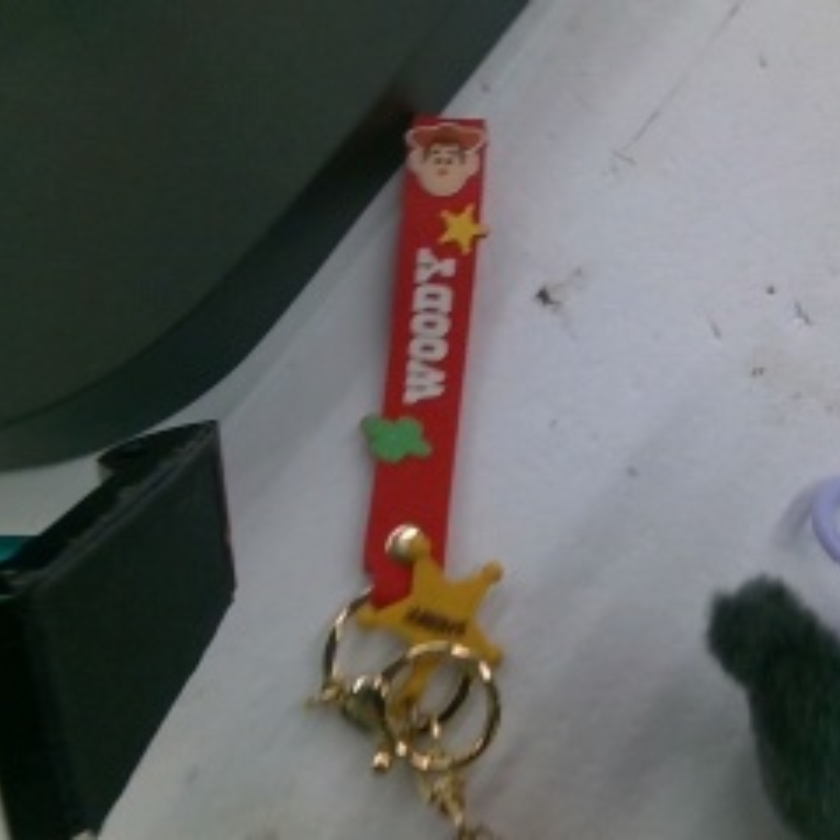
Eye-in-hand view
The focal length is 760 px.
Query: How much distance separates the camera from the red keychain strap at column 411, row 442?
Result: 6.2 inches
